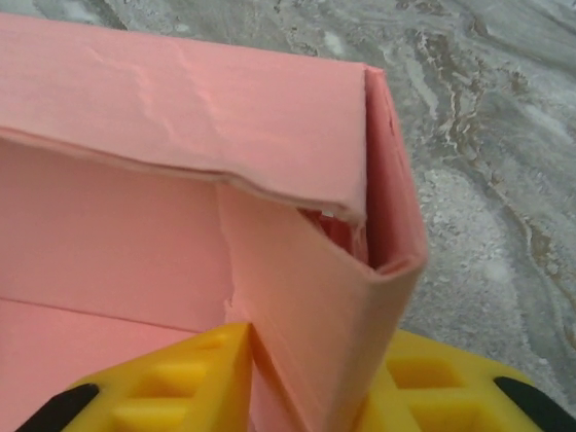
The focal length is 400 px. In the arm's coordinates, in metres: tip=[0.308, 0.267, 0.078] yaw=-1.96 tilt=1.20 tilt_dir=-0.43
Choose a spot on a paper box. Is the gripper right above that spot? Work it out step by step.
Paper box: pixel (229, 156)
Where the gripper would land: (293, 337)
Offset right in the image: about -0.014 m
Offset up in the image: about 0.003 m
Image right, in the arm's axes = (cos(yaw), sin(yaw)) = (cos(-1.96), sin(-1.96)) = (-0.379, -0.925)
Image up, in the arm's axes = (-sin(yaw), cos(yaw)) = (0.925, -0.379)
Move = offset right * image right + offset up * image up = -0.014 * (-0.379, -0.925) + 0.003 * (0.925, -0.379) = (0.008, 0.012) m
New position = tip + move = (0.308, 0.267) + (0.008, 0.012) = (0.316, 0.279) m
Distance to move = sqrt(0.008^2 + 0.012^2) = 0.014 m
Lined up (within 0.02 m)? 0.014 < 0.02, so yes
